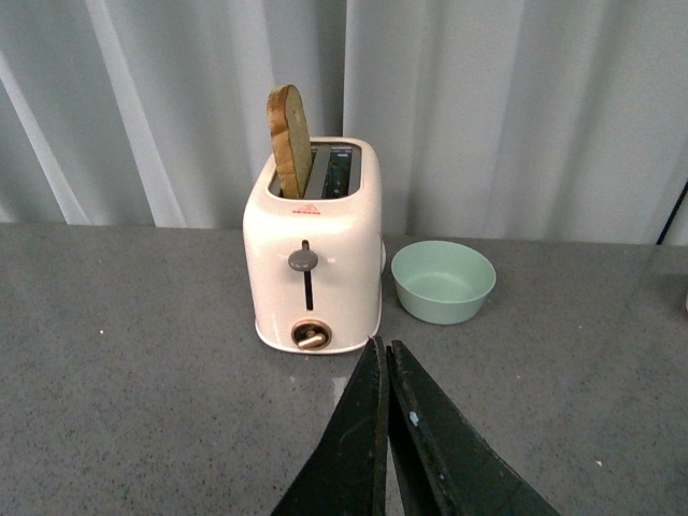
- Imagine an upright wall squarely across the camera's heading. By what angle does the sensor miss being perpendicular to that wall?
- 58°
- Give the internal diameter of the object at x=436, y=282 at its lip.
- 119 millimetres
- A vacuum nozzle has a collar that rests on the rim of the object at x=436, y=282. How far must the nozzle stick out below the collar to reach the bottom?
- 45 millimetres
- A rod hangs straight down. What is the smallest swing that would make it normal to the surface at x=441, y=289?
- 7°
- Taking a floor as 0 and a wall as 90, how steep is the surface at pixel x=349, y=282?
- 89°
